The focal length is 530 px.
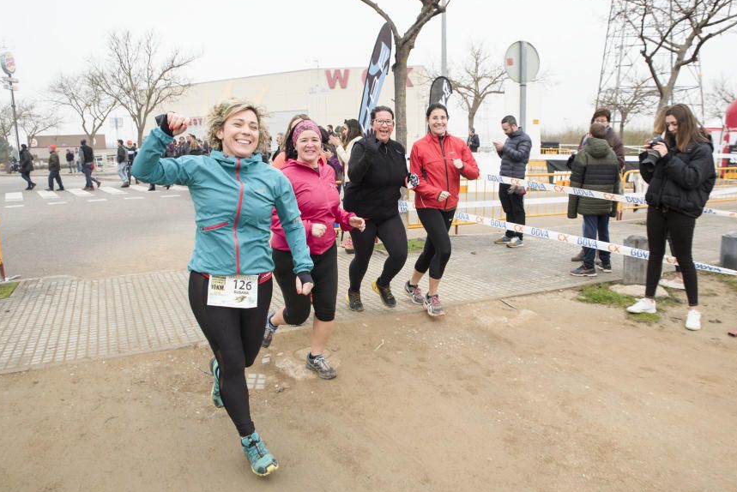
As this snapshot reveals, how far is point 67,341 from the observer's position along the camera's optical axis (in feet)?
15.2

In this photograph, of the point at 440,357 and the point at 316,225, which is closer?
the point at 316,225

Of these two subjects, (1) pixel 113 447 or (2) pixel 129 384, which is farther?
(2) pixel 129 384

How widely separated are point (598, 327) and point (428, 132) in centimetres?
248

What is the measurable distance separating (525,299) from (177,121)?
14.2 ft

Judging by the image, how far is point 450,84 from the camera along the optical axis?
8.92 m

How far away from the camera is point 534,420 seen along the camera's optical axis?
3.36 m

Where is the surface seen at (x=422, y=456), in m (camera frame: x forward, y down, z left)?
(3.00, 1.19, -0.31)

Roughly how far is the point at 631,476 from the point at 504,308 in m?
2.80

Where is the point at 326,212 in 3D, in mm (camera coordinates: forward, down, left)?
(3939, -248, 307)

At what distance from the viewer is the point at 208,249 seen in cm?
276

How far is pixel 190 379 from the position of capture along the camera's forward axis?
3948 mm

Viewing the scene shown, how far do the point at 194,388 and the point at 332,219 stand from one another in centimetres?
157

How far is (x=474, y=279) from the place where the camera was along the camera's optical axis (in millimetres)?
6580

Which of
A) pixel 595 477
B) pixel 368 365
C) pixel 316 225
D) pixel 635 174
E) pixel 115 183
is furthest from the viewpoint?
pixel 115 183

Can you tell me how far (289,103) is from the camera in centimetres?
5049

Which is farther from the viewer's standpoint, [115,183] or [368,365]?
[115,183]

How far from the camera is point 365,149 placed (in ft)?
15.3

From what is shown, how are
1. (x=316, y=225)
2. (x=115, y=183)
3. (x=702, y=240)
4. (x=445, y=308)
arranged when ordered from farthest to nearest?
(x=115, y=183) → (x=702, y=240) → (x=445, y=308) → (x=316, y=225)

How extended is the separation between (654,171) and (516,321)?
6.13 feet

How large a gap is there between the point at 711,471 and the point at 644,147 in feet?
10.2

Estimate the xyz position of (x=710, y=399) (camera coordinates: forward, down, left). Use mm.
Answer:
(3603, 1054, -2356)

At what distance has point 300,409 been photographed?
3542 millimetres
